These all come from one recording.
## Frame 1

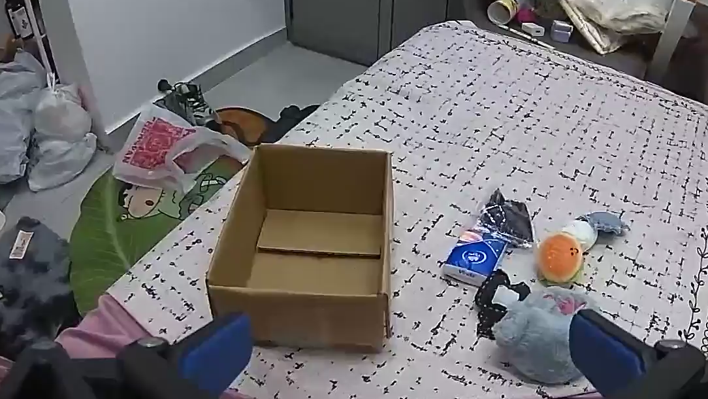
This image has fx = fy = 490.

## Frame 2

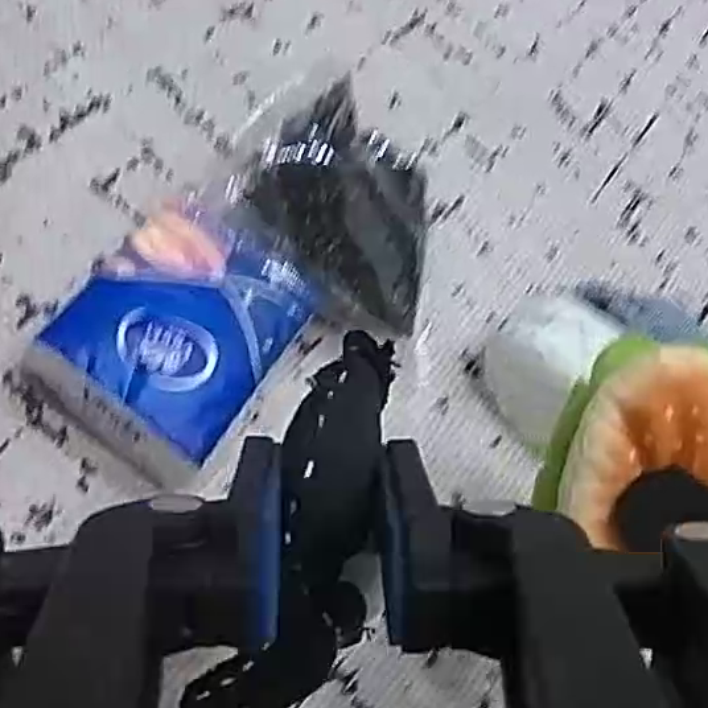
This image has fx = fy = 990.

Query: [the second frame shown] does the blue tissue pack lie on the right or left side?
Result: left
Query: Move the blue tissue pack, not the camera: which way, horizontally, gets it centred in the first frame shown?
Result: left
